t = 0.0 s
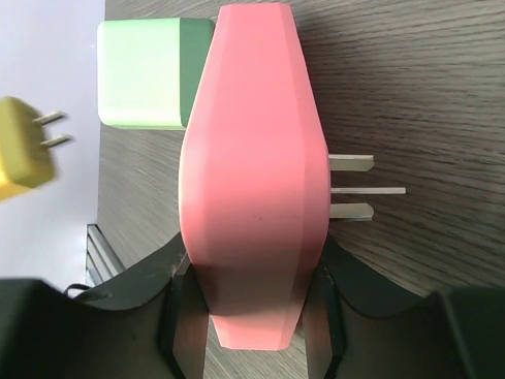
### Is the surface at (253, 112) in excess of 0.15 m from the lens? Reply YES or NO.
NO

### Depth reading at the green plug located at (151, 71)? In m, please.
0.153 m

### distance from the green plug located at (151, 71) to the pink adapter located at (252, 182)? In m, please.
0.090 m

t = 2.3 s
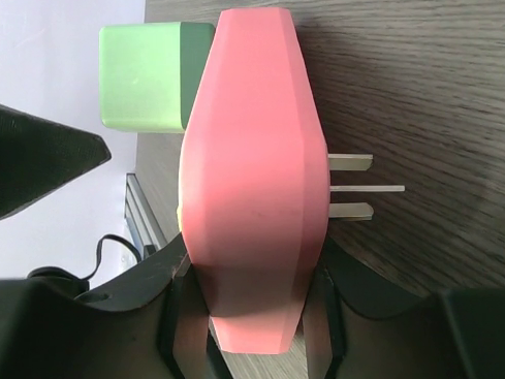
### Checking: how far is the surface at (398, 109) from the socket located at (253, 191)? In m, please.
0.070 m

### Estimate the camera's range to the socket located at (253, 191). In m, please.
0.084 m

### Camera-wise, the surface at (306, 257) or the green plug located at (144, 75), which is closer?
the surface at (306, 257)

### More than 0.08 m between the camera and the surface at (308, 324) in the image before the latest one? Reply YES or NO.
YES

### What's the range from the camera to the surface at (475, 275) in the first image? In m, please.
0.115 m

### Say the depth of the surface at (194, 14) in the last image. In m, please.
0.325 m

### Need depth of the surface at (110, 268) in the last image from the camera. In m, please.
0.692 m

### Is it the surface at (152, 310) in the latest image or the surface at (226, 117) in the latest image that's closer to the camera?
the surface at (152, 310) in the latest image

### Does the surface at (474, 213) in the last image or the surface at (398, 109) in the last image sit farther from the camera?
the surface at (398, 109) in the last image

